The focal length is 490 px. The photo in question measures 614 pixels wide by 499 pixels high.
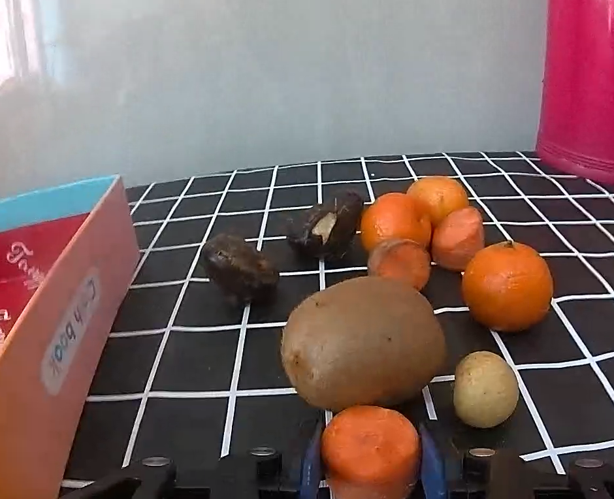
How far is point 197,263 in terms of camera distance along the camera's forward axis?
0.974 ft

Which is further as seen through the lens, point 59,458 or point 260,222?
point 260,222

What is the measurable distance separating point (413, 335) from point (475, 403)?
33 mm

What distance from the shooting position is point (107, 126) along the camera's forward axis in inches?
18.28

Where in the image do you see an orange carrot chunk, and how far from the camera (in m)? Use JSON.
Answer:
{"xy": [370, 459], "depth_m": 0.124}

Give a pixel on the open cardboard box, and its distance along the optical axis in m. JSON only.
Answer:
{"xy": [7, 360], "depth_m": 0.135}

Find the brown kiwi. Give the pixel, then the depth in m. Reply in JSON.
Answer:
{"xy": [363, 342], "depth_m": 0.152}

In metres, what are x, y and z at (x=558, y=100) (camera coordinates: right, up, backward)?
(0.221, 0.143, -0.388)

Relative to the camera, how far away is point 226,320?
0.786ft

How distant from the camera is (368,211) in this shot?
10.50 inches

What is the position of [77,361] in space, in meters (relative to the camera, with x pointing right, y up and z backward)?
(-0.100, -0.045, -0.191)

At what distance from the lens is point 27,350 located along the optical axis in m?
0.149

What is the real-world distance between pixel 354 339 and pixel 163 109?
385 millimetres

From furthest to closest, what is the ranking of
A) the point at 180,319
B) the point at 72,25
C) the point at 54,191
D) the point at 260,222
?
the point at 72,25, the point at 260,222, the point at 54,191, the point at 180,319

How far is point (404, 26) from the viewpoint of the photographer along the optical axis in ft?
1.403

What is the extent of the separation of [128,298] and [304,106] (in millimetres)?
273

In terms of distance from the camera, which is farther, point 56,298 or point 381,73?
point 381,73

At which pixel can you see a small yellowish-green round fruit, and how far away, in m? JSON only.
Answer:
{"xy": [485, 389], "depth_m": 0.153}

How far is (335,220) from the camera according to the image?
0.268 metres

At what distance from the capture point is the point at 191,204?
0.385 metres

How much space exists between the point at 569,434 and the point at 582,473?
0.087 m
